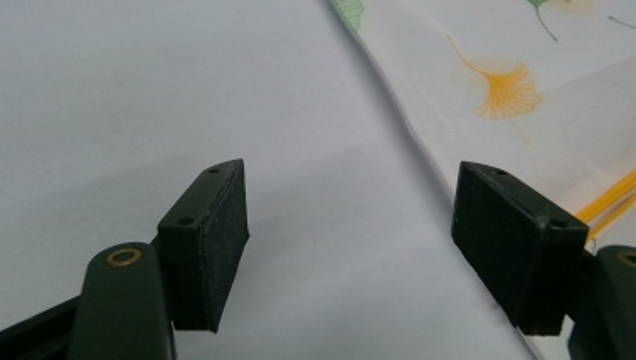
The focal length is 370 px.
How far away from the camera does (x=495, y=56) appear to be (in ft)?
0.69

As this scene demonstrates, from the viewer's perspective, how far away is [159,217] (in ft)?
0.44

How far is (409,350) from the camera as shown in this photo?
0.450 ft

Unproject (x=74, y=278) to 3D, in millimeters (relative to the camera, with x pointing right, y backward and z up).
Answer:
(-81, -119, -33)

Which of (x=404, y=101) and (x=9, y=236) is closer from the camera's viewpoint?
(x=9, y=236)

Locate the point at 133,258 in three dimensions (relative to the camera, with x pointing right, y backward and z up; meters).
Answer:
(-0.034, -0.067, -0.015)

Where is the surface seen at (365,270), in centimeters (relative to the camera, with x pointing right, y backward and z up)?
(1.9, -14.6, -3.6)

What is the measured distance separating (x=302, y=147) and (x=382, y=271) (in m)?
0.06

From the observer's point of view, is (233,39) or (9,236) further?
(233,39)

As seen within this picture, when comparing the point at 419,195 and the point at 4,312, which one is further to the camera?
the point at 419,195

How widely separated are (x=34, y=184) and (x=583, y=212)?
240mm

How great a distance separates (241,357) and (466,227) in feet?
0.28

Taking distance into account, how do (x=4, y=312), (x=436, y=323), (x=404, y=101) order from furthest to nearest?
(x=404, y=101)
(x=436, y=323)
(x=4, y=312)

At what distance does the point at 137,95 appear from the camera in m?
0.15

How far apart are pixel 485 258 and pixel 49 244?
0.443 feet

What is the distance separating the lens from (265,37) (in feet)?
0.57

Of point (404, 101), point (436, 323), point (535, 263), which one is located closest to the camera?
point (535, 263)

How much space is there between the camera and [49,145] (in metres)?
0.13

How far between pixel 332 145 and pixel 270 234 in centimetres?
4.9

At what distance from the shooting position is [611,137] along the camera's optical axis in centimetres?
20.9

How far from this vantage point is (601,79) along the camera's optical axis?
22.8 centimetres

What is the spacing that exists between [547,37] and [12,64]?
28.4 cm

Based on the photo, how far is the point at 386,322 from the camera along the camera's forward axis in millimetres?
140
